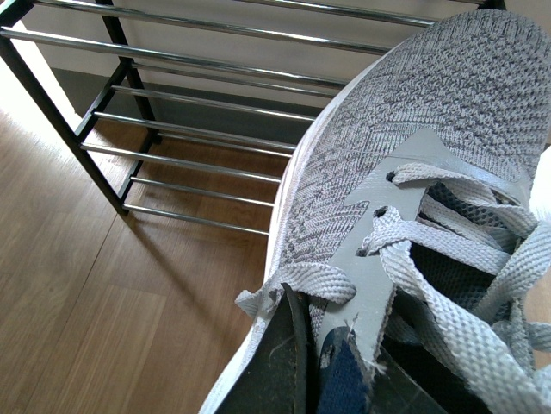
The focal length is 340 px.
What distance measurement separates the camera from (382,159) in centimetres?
11.0

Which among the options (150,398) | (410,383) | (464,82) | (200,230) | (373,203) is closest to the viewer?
(410,383)

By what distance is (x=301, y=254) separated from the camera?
10.2 cm

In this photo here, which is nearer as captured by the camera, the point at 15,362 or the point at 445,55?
the point at 445,55

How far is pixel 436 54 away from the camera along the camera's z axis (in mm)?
129

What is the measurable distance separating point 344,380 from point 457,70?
114mm

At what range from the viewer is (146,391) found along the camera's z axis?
22.75 inches

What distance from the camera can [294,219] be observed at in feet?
0.38

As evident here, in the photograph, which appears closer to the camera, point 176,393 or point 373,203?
point 373,203

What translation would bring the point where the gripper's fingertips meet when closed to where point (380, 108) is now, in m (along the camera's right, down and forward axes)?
(0.029, -0.059, 0.022)

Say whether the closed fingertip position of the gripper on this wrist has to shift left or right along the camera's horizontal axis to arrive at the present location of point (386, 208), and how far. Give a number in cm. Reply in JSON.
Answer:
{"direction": "right", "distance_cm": 2.1}

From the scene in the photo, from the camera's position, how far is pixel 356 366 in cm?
6.3

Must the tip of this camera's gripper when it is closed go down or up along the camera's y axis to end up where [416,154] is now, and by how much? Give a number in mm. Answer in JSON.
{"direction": "up", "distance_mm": 39}

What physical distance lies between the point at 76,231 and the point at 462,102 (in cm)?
76.3

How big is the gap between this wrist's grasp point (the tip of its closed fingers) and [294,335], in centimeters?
3.1

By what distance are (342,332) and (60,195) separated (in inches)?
32.88

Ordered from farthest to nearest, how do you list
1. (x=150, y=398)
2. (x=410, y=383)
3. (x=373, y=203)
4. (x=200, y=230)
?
(x=200, y=230), (x=150, y=398), (x=373, y=203), (x=410, y=383)

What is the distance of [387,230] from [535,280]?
3.5 cm

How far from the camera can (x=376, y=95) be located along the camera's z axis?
0.13 m

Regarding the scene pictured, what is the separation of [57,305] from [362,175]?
70.4cm

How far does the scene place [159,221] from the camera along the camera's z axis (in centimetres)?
73.1

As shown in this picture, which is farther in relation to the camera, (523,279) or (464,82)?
(464,82)

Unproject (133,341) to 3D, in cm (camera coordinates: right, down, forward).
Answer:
(-25.5, 23.3, 61.2)

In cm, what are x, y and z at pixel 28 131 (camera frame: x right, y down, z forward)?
(-60.5, -19.7, 83.5)

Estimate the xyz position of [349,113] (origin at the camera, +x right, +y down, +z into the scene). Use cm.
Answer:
(2.8, -3.7, 13.1)

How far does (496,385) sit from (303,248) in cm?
5.6

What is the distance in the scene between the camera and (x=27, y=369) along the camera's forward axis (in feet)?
1.91
